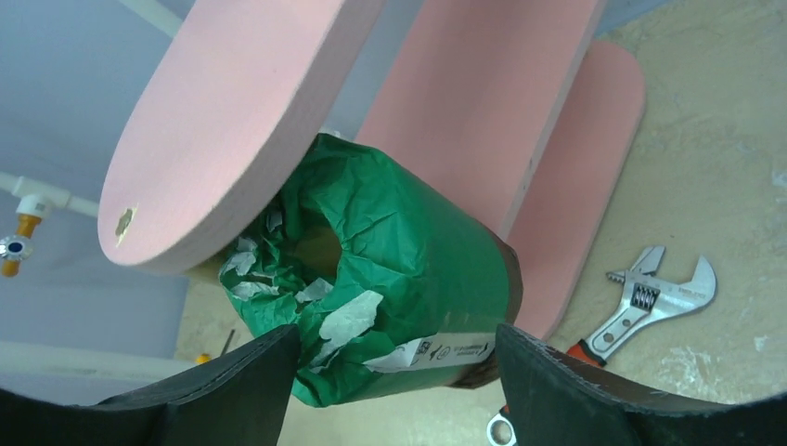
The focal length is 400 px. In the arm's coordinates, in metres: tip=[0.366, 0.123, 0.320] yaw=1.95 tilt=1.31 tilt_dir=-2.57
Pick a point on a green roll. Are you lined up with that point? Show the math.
Green roll: pixel (362, 262)
Where the gripper would land if lowered straight down: (394, 327)
Gap right in the picture ≈ -0.003 m
Gap up in the picture ≈ 0.022 m
Picture right, in the arm's axes = (cos(yaw), sin(yaw)) = (cos(1.95), sin(1.95)) = (-0.370, 0.929)
Picture up, in the arm's axes = (-sin(yaw), cos(yaw)) = (-0.929, -0.370)
Move = gap right * picture right + gap up * picture up = -0.003 * (-0.370, 0.929) + 0.022 * (-0.929, -0.370) = (-0.019, -0.011) m
Target = tip + move = (0.366, 0.123) + (-0.019, -0.011) = (0.347, 0.112) m
Distance to move = sqrt((-0.019)^2 + (-0.011)^2) = 0.022 m
Lined up (within 0.02 m)? 0.022 >= 0.02, so no
